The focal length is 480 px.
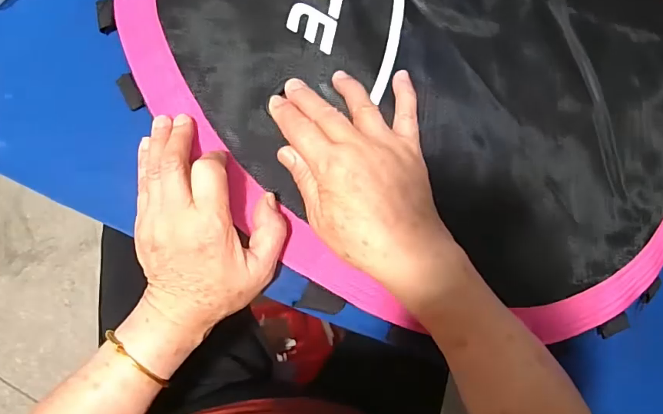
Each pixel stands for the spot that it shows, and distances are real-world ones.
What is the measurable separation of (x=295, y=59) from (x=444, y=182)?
16.7 cm

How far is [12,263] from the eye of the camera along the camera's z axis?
3.194ft

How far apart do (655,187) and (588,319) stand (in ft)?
0.642

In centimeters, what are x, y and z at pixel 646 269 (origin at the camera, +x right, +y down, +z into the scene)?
(34.3, 6.4, 42.8)

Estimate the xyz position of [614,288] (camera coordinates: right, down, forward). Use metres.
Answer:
(0.286, 0.078, 0.409)

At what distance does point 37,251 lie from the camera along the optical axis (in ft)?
3.267

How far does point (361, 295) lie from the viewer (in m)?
0.376

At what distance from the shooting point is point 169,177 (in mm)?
331

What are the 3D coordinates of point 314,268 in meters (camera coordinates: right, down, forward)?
(-0.013, 0.049, 0.378)

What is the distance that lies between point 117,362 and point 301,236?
0.177 meters

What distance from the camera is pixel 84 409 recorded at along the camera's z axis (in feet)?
0.975

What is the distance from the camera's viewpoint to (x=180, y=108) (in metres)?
0.368

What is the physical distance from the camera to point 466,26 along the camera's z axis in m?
0.427

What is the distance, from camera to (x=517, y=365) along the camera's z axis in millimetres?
305

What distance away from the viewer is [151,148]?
0.351 meters

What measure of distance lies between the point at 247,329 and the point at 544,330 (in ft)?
1.144
